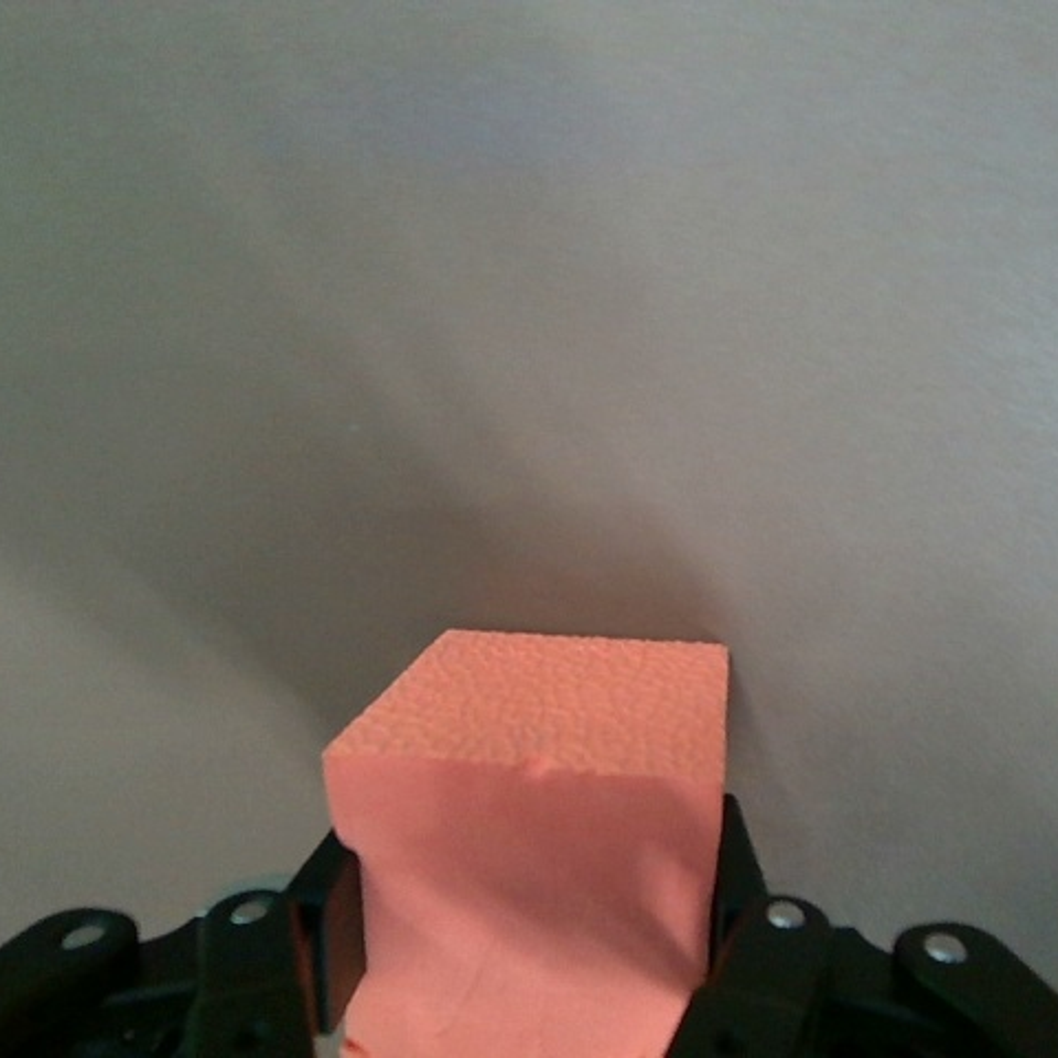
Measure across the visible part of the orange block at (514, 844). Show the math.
Actual size ≈ 5.8 cm
Opposite edges: (344, 844), (717, 844)
Apparent size = 717 − 344 = 373 px
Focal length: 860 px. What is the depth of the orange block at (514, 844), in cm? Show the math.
Distance = focal length × actual size ÷ apparent size = 860 × 5.8 ÷ 373 = 13.4 cm
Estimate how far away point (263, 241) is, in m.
0.16
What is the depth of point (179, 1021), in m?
0.10
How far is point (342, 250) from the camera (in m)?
0.16
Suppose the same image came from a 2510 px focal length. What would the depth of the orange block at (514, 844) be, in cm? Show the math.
Distance = focal length × actual size ÷ apparent size = 2510 × 5.8 ÷ 373 = 39.0 cm
